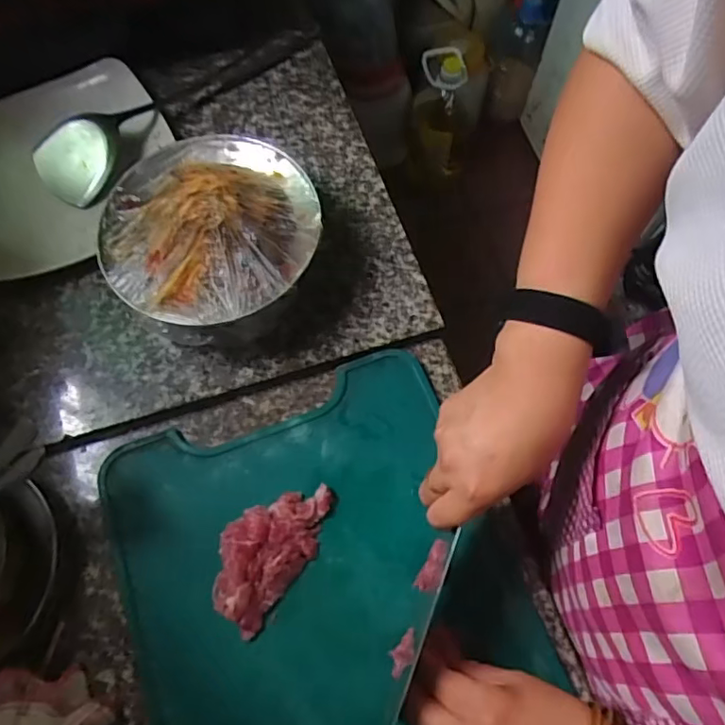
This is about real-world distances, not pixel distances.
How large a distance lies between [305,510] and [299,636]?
0.308ft

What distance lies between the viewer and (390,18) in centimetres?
136.1

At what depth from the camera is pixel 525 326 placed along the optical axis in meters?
0.338

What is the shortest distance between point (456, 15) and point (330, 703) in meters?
1.725

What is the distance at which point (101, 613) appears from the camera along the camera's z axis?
445mm

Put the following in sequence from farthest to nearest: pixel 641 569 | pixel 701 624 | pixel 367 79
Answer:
pixel 367 79, pixel 641 569, pixel 701 624

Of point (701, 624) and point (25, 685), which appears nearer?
point (701, 624)

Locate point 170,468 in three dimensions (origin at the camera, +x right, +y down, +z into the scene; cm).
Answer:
(-16.4, 9.0, 48.4)

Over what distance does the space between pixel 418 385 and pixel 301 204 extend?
192 mm

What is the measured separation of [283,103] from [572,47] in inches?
46.91

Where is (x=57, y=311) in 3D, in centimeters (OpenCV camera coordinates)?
(-28.7, -4.8, 53.4)

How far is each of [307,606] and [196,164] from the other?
0.376 metres

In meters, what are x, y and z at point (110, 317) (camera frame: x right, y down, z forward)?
(-0.236, -0.042, 0.533)

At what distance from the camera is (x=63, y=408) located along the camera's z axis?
495 millimetres

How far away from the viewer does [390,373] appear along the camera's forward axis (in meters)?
0.516

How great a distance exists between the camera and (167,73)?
2.192ft

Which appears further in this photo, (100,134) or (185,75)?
(185,75)

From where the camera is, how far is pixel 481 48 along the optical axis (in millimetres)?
1474

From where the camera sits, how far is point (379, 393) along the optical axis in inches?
20.14

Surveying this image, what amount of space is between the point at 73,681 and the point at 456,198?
4.856 ft

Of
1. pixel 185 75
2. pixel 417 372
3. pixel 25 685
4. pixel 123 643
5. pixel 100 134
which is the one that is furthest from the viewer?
pixel 185 75

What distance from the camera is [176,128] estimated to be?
24.55 inches

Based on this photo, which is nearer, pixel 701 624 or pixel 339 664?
pixel 701 624
